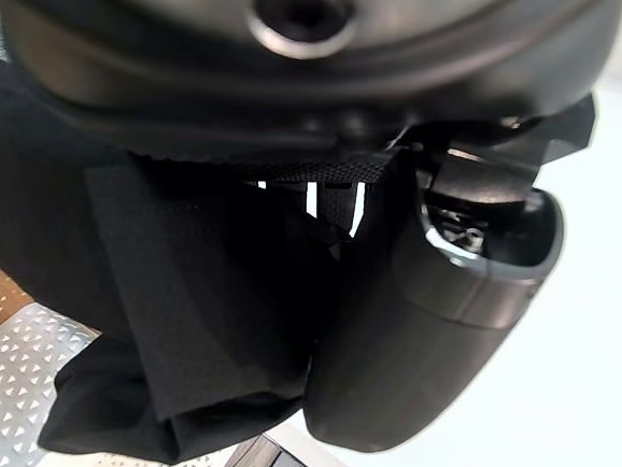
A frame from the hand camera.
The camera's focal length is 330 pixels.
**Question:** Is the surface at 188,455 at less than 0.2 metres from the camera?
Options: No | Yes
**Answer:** Yes

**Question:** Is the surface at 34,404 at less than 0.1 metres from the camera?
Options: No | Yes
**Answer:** No

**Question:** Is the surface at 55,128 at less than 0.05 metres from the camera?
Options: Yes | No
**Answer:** No

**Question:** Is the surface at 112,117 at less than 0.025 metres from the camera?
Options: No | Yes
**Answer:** No

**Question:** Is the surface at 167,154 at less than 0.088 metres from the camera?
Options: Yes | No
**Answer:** Yes

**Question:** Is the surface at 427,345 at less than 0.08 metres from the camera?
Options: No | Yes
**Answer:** Yes

